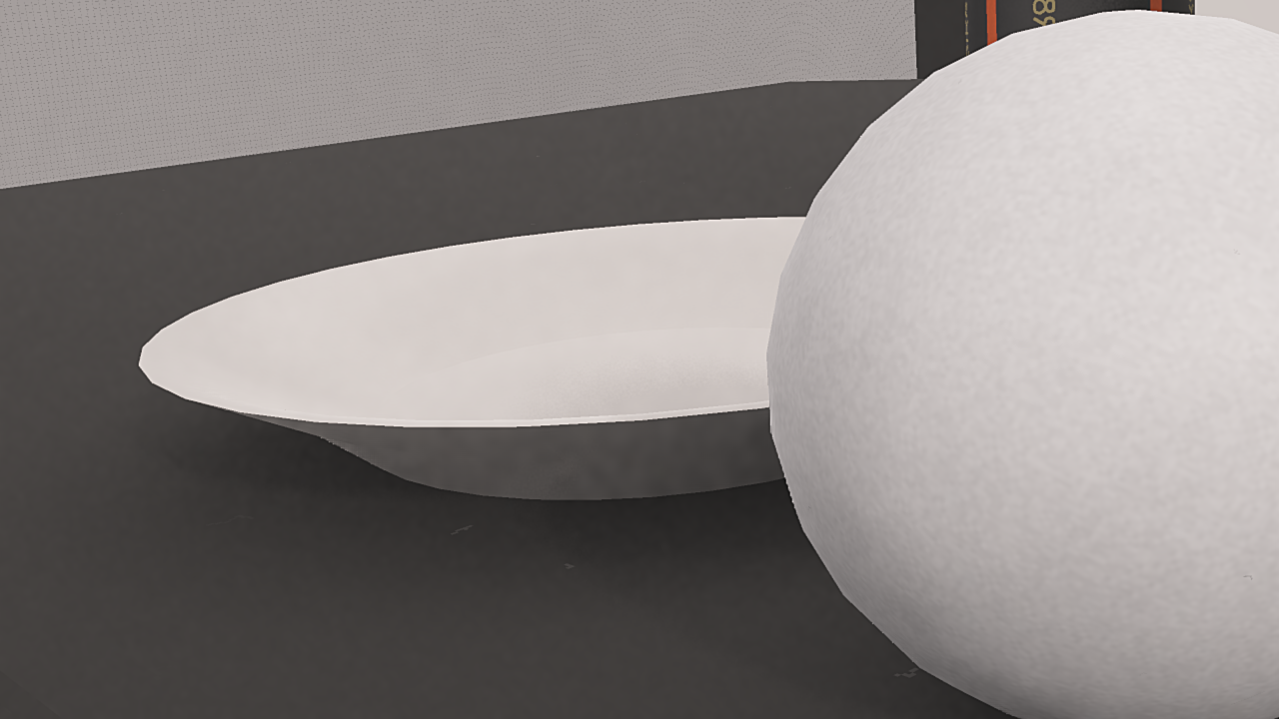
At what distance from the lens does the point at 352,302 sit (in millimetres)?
314

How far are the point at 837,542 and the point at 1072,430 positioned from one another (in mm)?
27

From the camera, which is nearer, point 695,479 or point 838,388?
point 838,388

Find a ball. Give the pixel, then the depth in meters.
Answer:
[1053,370], 0.115 meters

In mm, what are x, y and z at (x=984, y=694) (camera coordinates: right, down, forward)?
(30, 29, 135)

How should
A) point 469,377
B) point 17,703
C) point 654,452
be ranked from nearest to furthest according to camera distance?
1. point 17,703
2. point 654,452
3. point 469,377

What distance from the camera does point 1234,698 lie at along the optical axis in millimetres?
124

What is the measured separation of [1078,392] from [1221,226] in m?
0.016

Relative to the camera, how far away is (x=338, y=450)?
0.870 ft

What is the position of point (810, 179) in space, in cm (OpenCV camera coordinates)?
(6.5, -6.9, 58.6)

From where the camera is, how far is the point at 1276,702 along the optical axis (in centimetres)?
12.7

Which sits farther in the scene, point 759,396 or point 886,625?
point 759,396

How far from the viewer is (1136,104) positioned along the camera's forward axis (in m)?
0.120

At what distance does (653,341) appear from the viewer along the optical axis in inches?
12.27

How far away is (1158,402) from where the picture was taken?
0.113m

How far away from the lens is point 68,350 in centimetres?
37.2

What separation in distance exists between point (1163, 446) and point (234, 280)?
38.1 cm
